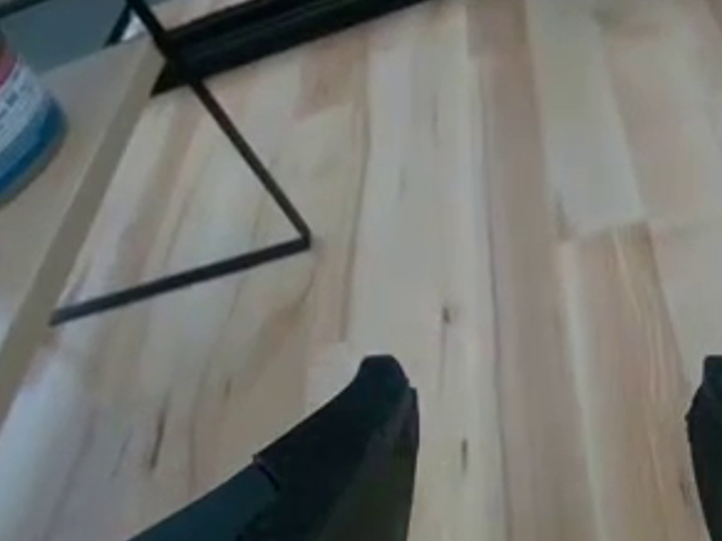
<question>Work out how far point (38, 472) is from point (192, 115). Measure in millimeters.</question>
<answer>Best guess: 306 mm.</answer>
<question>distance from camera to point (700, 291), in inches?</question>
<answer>Roughly 12.9 in from the viewpoint.</answer>
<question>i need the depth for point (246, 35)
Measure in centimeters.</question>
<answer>Roughly 66.2 cm from the viewpoint.</answer>
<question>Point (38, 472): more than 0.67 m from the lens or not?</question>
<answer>No.</answer>
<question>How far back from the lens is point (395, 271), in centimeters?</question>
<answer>Roughly 42.2 cm.</answer>
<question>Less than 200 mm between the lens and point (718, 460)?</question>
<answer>Yes.</answer>
